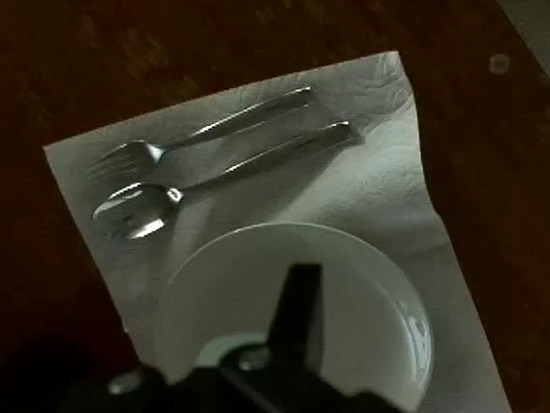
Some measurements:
**Question:** Let me know the depth of the spot at pixel (281, 77).
**Answer:** 0.522 m

**Question:** What distance is the spot at pixel (96, 42) from the camera at?
**Answer:** 0.536 m

**Question:** How far back from the lens is the spot at pixel (393, 42)?
**Answer:** 0.501 m

**Question:** Camera distance of the spot at pixel (78, 48)?
**Answer:** 0.540 m

**Question:** Which one is more distant from the lens: the spot at pixel (349, 249) or the spot at pixel (46, 328)?
**Answer:** the spot at pixel (46, 328)

**Question:** How far off is the spot at pixel (124, 98) from whoever took this picture?
**Answer:** 0.547 m

